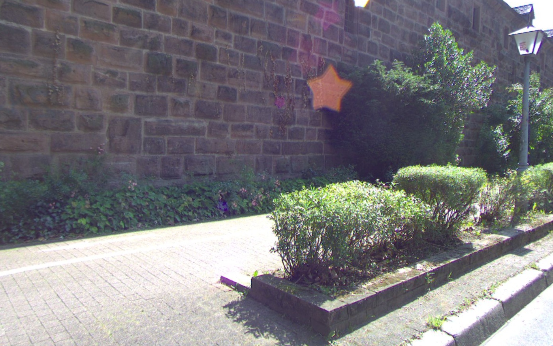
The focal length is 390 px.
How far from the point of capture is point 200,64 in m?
8.21

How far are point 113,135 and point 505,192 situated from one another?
6644mm

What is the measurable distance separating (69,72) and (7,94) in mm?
999

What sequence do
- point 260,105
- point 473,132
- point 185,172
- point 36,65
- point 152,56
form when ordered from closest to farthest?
point 36,65 → point 152,56 → point 185,172 → point 260,105 → point 473,132

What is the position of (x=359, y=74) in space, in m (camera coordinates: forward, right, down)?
(10.43, 2.18, -2.50)

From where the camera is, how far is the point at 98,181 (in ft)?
21.9

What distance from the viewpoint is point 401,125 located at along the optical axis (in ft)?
37.3

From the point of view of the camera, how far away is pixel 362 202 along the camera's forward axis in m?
9.19

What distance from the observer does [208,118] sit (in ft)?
27.8

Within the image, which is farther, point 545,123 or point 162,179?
point 545,123

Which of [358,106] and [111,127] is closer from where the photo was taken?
[111,127]

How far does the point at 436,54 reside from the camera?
1222cm

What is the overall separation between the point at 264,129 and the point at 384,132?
3606 mm

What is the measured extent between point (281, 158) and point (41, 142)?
5.61 metres

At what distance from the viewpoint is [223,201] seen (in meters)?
7.27

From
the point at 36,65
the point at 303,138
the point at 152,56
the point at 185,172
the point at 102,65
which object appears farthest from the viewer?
the point at 303,138

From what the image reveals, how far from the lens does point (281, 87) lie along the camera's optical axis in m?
9.87

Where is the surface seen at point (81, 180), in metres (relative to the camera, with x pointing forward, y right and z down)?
(6.65, -3.40, 0.12)

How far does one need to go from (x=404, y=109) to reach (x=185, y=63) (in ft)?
21.8

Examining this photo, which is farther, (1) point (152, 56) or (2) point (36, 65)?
(1) point (152, 56)

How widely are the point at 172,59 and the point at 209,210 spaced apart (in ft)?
10.2

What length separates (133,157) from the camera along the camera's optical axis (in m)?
7.32

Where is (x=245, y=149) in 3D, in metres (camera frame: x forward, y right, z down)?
(9.30, -0.76, -0.53)
